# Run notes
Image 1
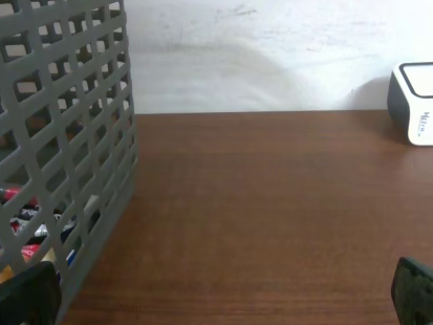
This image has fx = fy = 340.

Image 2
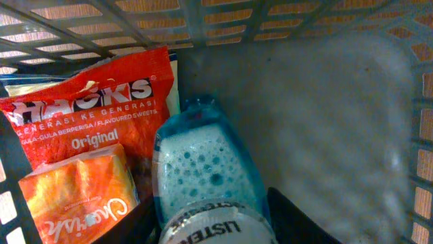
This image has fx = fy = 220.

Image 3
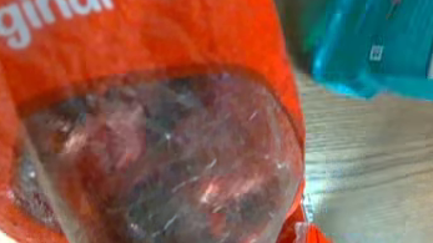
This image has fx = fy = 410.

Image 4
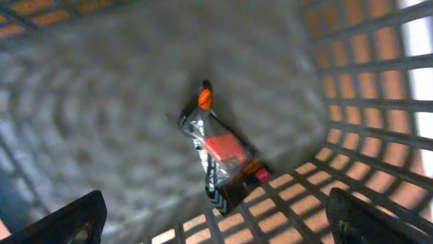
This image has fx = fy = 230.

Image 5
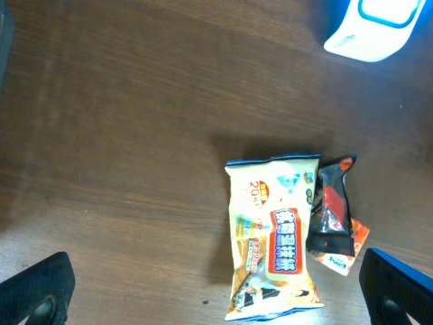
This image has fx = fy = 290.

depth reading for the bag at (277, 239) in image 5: 377 mm
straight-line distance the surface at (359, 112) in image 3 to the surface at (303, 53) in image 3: 58 mm
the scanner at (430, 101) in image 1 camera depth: 450 mm
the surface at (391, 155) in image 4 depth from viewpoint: 198 mm
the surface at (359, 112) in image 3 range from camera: 262 mm
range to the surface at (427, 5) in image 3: 177 mm
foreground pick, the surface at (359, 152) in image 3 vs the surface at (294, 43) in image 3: the surface at (294, 43) in image 3
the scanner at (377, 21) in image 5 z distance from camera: 344 mm
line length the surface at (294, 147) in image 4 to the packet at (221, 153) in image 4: 98 mm
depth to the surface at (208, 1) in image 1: 549 mm
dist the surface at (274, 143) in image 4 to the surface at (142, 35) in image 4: 189 mm
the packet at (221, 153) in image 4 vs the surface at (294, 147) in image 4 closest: the packet at (221, 153) in image 4
